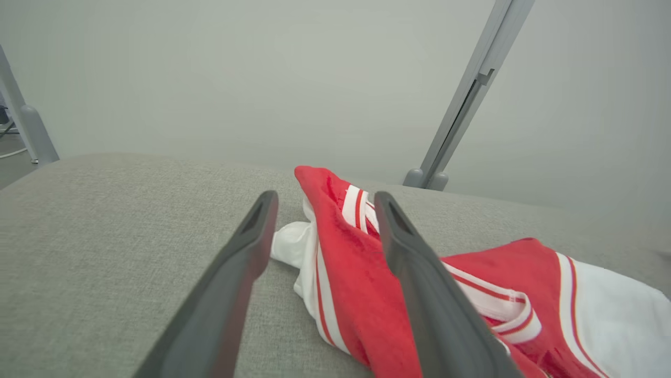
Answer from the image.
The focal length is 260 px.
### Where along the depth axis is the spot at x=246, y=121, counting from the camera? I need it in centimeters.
Around 58.5 centimeters.

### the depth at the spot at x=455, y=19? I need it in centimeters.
Around 45.9 centimeters.

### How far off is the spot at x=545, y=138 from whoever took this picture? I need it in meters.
Around 0.583 meters.

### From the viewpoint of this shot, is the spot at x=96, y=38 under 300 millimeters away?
No.

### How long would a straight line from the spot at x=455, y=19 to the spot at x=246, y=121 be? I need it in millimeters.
Around 470 millimeters.

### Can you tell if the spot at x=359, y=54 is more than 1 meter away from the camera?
No.

